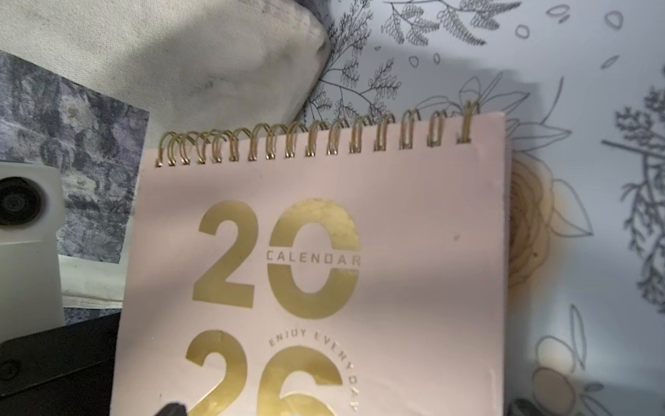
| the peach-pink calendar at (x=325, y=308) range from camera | 10.7 centimetres |
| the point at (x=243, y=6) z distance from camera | 21.1 centimetres |
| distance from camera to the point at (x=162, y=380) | 13.6 centimetres |
